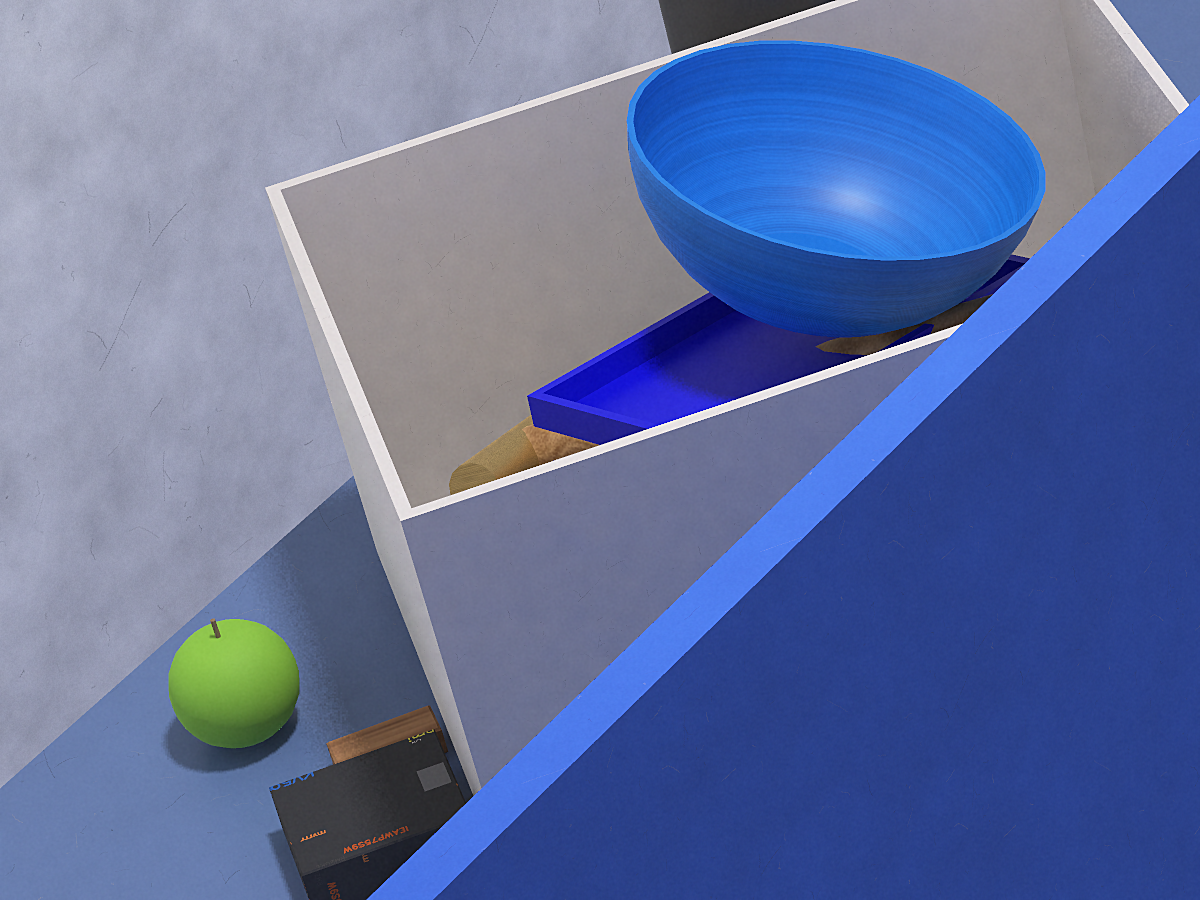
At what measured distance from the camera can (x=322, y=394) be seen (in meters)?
2.980

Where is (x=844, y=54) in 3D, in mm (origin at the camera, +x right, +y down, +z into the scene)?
(114, -185, 2254)

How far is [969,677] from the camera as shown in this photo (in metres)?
1.685

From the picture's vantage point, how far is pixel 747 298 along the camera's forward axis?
7.008 feet

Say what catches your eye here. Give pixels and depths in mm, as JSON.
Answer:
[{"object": "bowl", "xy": [829, 183], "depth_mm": 2261}]

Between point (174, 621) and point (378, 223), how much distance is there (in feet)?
2.204

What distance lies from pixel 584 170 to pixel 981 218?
209 millimetres

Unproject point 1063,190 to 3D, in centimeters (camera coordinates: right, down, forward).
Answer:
(23.0, -12.9, 239.2)

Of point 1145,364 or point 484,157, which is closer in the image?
point 1145,364

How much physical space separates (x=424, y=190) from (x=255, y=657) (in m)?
0.237

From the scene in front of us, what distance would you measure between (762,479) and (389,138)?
944 millimetres

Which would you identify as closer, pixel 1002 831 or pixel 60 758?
pixel 1002 831

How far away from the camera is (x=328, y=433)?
9.820ft

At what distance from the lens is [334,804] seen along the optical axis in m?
2.205

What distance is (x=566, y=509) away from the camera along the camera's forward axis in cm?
205.7

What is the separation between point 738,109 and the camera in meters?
2.251

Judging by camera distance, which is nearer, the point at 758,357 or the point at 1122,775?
the point at 1122,775

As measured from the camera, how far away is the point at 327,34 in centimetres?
291.0
